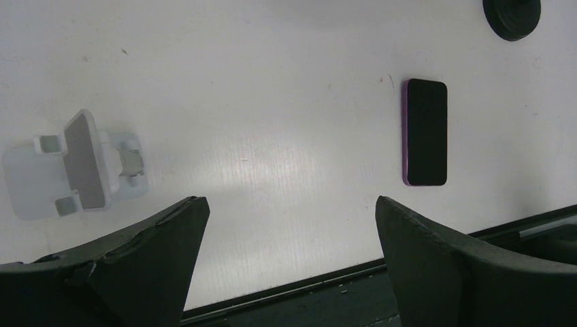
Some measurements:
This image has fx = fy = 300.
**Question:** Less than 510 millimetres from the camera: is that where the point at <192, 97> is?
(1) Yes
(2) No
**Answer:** (1) Yes

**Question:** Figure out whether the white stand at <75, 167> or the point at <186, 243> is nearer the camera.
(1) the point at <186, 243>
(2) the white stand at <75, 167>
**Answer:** (1) the point at <186, 243>

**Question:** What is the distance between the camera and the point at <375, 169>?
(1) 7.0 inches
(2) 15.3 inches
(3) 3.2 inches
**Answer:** (2) 15.3 inches

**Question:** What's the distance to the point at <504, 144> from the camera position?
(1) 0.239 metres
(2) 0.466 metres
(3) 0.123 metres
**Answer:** (2) 0.466 metres

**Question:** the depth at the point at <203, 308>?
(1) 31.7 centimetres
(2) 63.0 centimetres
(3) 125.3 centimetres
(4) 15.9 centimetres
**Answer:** (1) 31.7 centimetres

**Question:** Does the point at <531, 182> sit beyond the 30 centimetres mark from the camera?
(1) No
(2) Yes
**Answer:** (2) Yes

